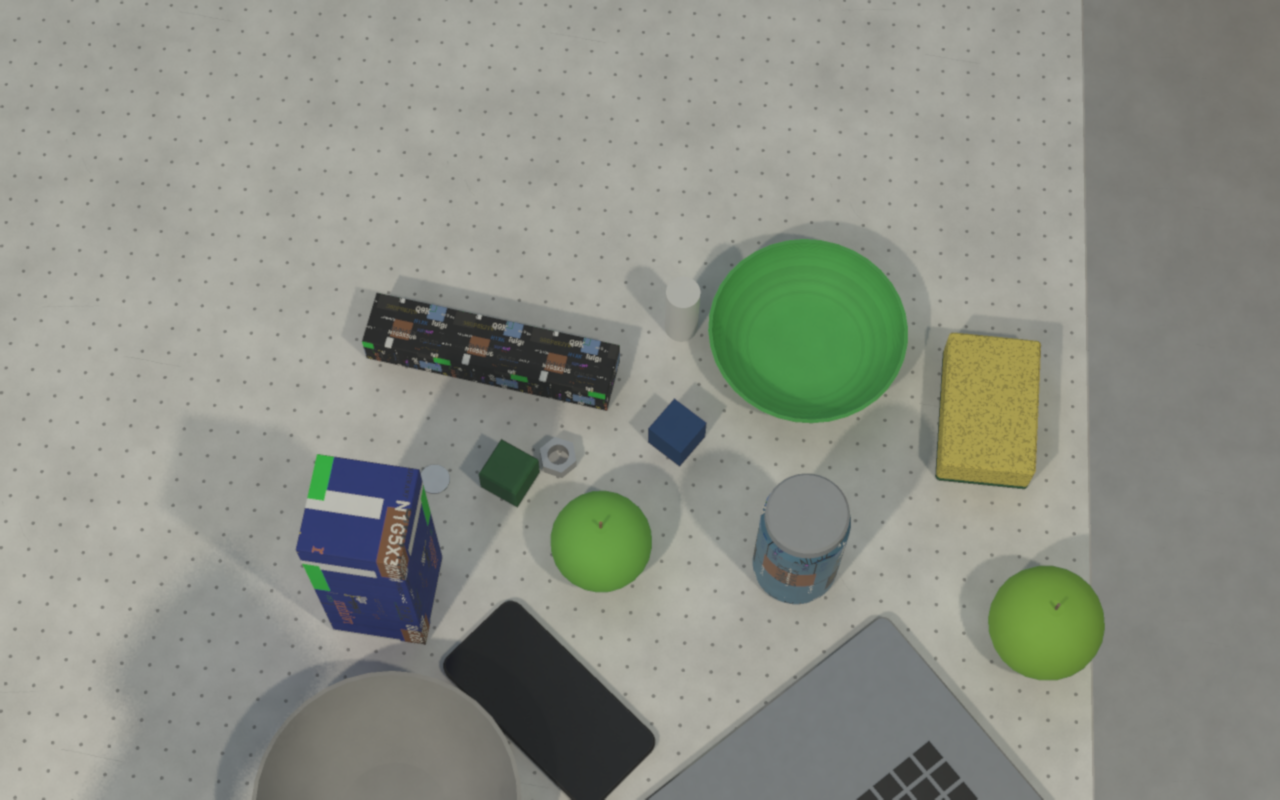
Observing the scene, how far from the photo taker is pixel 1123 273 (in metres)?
2.455

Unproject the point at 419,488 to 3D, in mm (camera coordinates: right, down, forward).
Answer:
(-149, 60, 1470)

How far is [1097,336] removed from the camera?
7.963 feet

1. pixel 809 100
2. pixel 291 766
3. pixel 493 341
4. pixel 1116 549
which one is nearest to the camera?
pixel 291 766

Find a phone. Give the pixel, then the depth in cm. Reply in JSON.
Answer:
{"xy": [549, 704], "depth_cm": 159.9}

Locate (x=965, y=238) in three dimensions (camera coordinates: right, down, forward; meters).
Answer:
(0.261, -0.130, 1.747)

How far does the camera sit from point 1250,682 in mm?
2285

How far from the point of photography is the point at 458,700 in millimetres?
1556

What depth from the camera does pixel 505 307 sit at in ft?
5.652

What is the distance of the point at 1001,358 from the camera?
1.669m

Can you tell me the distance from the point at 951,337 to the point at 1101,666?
29.14 inches

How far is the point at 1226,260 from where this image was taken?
2462mm

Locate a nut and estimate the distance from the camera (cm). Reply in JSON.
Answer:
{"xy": [558, 446], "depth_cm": 167.1}

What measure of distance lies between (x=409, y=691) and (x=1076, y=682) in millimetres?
493

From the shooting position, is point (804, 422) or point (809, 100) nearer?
point (804, 422)

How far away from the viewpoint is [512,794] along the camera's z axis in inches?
60.40

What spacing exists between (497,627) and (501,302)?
26.8 centimetres

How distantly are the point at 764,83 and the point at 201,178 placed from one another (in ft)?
1.531

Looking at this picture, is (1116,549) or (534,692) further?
(1116,549)
